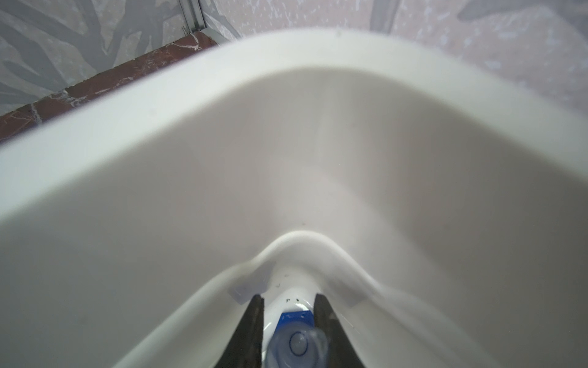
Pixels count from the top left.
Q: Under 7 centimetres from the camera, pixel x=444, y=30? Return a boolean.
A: false
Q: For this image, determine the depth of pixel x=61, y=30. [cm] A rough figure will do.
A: approx. 33 centimetres
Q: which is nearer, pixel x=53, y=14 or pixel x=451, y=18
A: pixel x=451, y=18
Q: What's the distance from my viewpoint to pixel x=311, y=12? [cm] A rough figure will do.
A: approx. 25 centimetres
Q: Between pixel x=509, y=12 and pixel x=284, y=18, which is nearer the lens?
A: pixel x=509, y=12
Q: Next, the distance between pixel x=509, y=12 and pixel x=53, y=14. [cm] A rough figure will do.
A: approx. 56 centimetres
